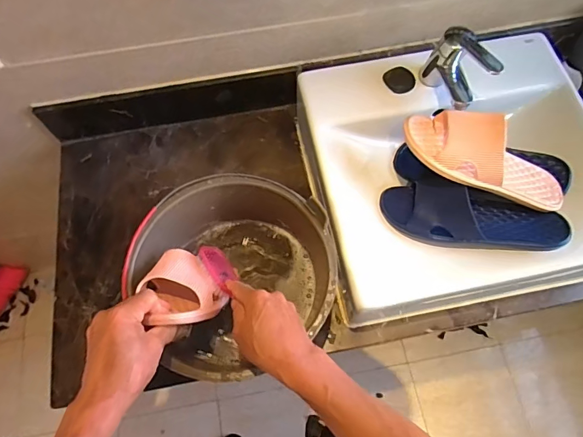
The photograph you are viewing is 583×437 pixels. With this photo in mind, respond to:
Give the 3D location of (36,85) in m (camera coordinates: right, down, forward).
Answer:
(-0.803, -0.418, 1.324)

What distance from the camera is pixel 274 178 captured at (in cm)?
81.0

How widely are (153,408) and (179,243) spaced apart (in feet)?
2.792

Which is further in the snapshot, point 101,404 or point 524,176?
point 524,176

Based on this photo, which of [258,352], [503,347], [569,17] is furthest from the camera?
[503,347]

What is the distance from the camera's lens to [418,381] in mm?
1275

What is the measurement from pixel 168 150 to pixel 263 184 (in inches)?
12.57

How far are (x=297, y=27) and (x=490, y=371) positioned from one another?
3.725 ft

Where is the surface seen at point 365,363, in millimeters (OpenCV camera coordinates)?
(223, 438, 1270)

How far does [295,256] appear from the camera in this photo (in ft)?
2.175

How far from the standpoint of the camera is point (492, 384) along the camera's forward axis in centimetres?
124.1

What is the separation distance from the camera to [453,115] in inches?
23.97

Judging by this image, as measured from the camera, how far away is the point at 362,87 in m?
0.707

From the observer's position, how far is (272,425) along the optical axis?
1.260 m

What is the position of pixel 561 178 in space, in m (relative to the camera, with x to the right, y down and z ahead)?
(0.414, -0.062, 0.644)

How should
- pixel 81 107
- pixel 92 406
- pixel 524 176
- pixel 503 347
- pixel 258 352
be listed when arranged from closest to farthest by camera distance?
pixel 92 406 < pixel 258 352 < pixel 524 176 < pixel 81 107 < pixel 503 347

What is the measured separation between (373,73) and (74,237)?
2.014 feet

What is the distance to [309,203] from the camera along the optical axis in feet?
1.965

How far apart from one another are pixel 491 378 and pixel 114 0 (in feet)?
4.438

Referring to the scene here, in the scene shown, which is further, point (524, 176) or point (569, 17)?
point (569, 17)

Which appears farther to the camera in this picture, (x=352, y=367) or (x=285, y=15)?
(x=352, y=367)

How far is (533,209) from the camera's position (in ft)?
2.039

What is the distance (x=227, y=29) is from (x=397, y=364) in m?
1.069
